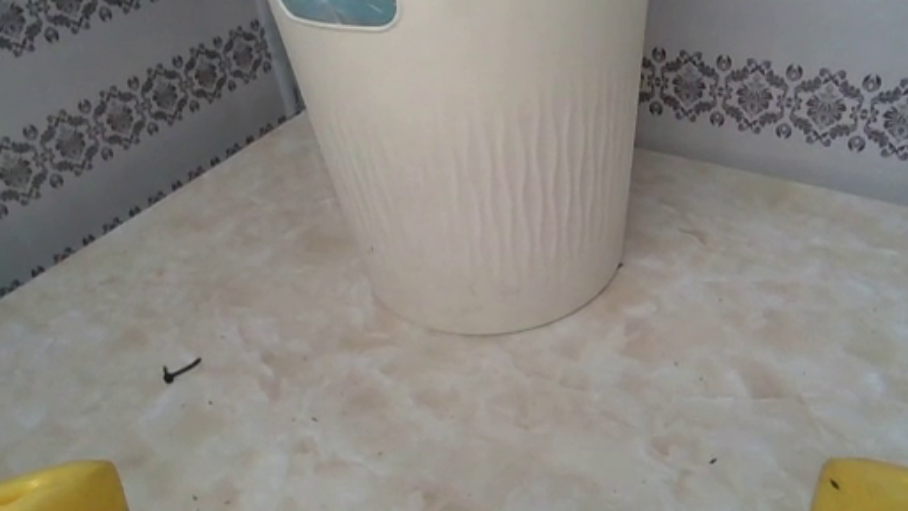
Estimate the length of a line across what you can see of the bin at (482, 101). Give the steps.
Actual span ≈ 21.7 cm
Opposite edges: (296, 77), (639, 77)
Span in the image = 639 - 296 = 343 px
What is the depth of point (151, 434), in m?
0.477
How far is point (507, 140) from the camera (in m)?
0.410
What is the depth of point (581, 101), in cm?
41.3
